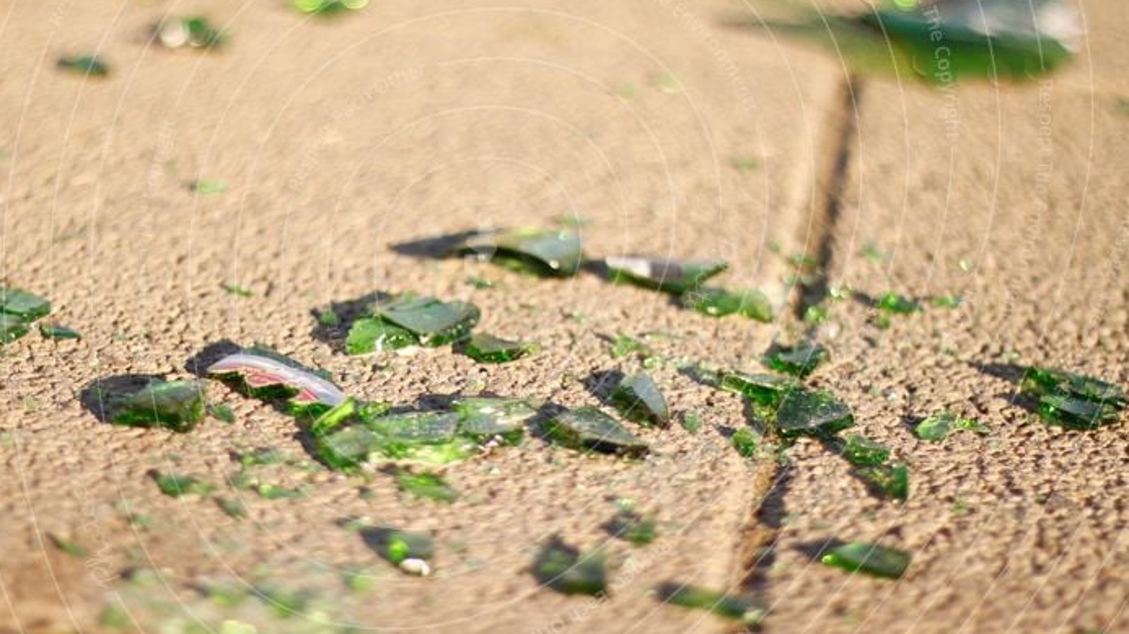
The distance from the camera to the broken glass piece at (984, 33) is 0.545 m.
